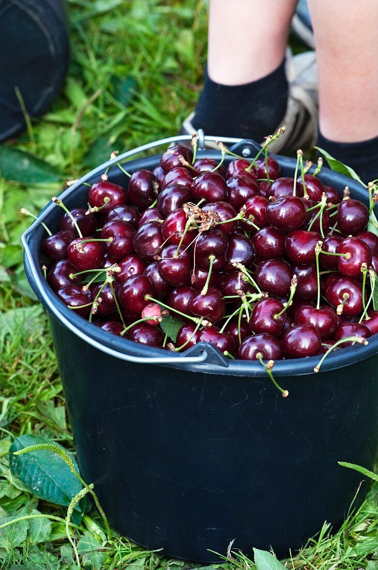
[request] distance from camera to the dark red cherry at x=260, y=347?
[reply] around 20.7 inches
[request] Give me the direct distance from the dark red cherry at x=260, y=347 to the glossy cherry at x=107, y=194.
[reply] around 6.1 inches
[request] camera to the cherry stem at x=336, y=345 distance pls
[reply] around 20.8 inches
